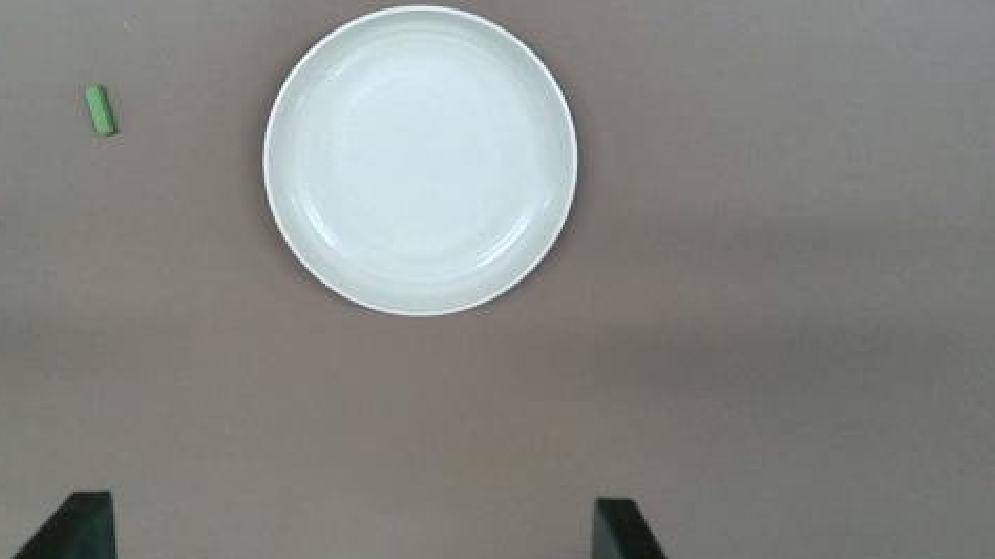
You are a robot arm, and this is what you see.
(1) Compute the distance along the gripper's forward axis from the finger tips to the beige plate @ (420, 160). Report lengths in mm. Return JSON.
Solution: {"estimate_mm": 380}
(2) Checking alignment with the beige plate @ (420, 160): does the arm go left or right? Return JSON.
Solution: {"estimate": "right"}
